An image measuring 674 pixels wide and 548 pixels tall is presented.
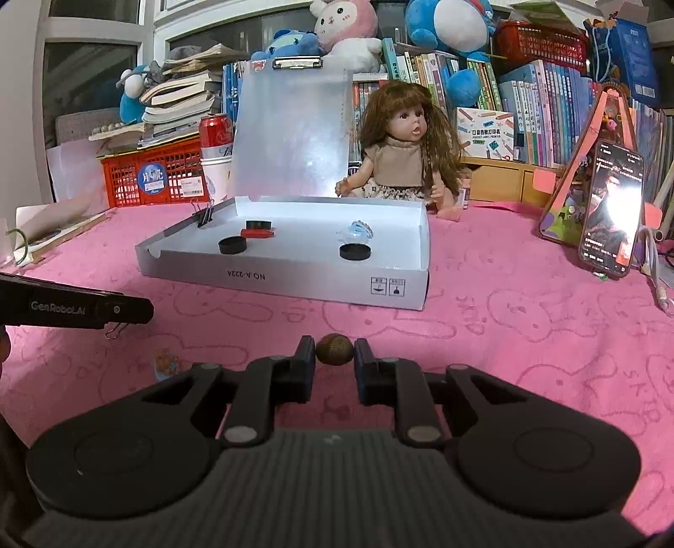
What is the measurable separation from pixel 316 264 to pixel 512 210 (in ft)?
1.527

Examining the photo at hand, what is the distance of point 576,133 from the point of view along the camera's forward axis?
0.479 m

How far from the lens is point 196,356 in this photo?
0.650ft

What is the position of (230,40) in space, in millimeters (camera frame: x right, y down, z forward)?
(-307, -678, 720)

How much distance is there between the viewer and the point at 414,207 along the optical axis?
0.430m

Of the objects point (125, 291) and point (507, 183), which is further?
point (507, 183)

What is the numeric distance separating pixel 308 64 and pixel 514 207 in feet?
1.608

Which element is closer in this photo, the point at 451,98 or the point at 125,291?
the point at 125,291

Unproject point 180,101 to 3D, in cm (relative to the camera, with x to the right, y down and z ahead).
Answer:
(-33.7, -36.6, 56.2)

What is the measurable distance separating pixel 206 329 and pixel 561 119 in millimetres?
727

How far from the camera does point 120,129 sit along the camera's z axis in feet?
1.868

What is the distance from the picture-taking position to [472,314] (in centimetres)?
23.8

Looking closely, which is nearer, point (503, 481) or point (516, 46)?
point (503, 481)

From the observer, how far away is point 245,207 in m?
0.496

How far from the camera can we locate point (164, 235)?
345 millimetres

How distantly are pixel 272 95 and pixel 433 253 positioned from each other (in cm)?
44.9

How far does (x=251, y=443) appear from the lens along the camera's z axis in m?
0.053
